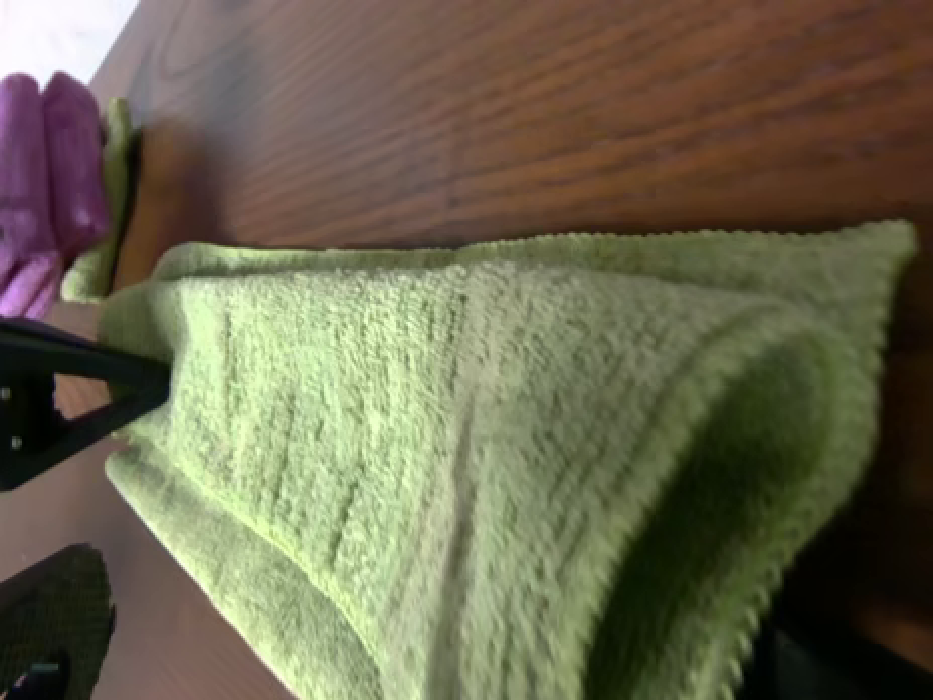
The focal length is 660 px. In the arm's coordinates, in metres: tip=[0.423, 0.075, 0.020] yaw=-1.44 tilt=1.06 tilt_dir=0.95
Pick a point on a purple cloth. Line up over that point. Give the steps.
Purple cloth: at (33, 143)
Where the gripper would land: (454, 591)
Error right in the picture ~ -0.374 m
Error up in the picture ~ 0.242 m
Picture right, in the arm's axes = (cos(yaw), sin(yaw)) = (cos(-1.44), sin(-1.44)) = (0.130, -0.991)
Picture up, in the arm's axes = (-sin(yaw), cos(yaw)) = (0.991, 0.130)
Move = error right * picture right + error up * picture up = -0.374 * (0.130, -0.991) + 0.242 * (0.991, 0.130) = (0.191, 0.402) m
Target = tip + move = (0.423, 0.075) + (0.191, 0.402) = (0.614, 0.477) m
Distance to move = sqrt(0.191**2 + 0.402**2) = 0.445 m
Lined up to begin with (within 0.02 m)? 0.445 >= 0.02, so no
